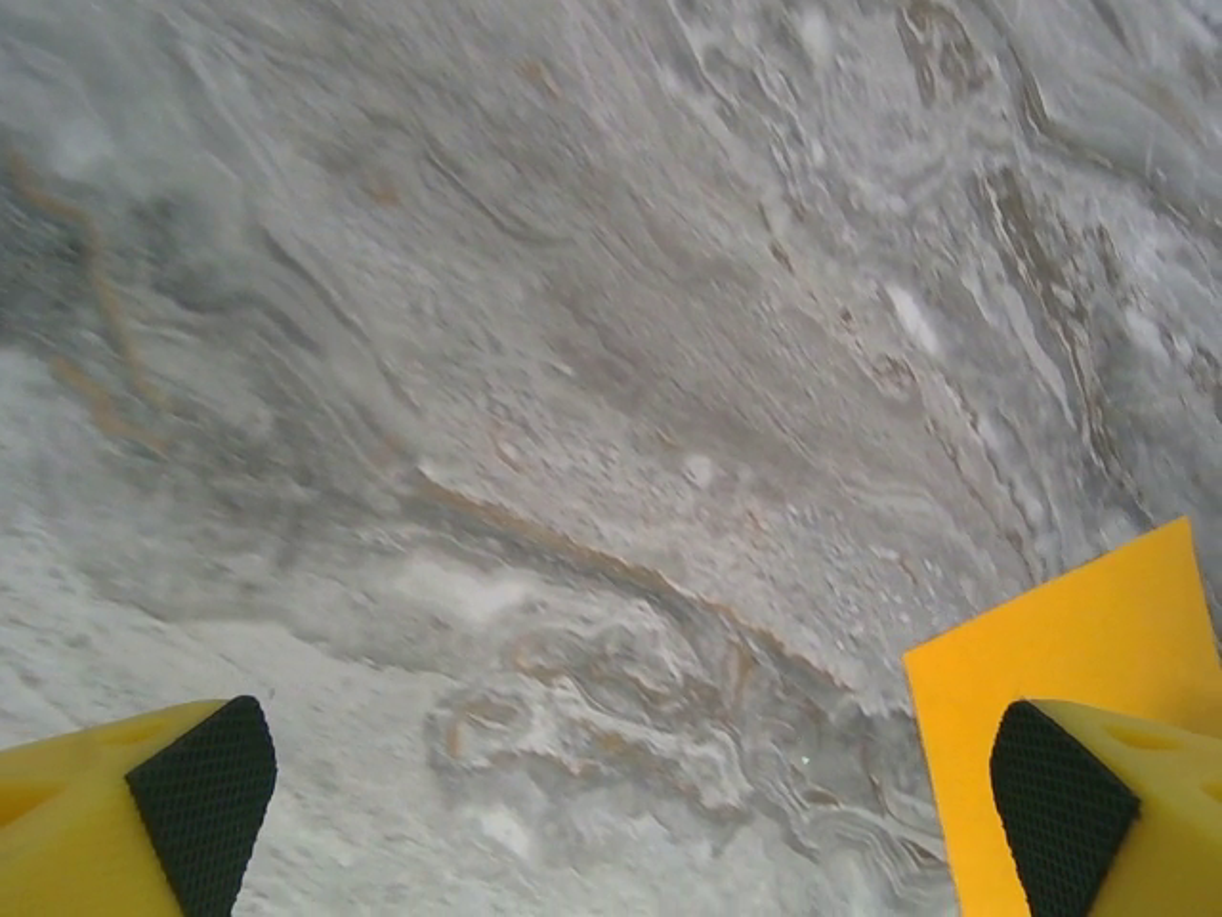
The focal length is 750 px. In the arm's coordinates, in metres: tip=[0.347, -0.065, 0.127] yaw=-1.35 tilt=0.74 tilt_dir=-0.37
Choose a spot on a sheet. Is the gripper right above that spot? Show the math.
Sheet: pixel (1070, 640)
Where the gripper would land: (429, 654)
Offset right in the picture ≈ 0.263 m
Offset up in the picture ≈ -0.008 m
Picture right, in the arm's axes = (cos(yaw), sin(yaw)) = (cos(-1.35), sin(-1.35)) = (0.219, -0.976)
Picture up, in the arm's axes = (-sin(yaw), cos(yaw)) = (0.976, 0.219)
Move = offset right × picture right + offset up × picture up = 0.263 × (0.219, -0.976) + (-0.008) × (0.976, 0.219) = (0.050, -0.258) m
Target = tip + move = (0.347, -0.065) + (0.050, -0.258) = (0.397, -0.323) m
Distance to move = √(0.050² + (-0.258)²) = 0.263 m
Lined up (within 0.02 m)? 0.263 ≥ 0.02, so no
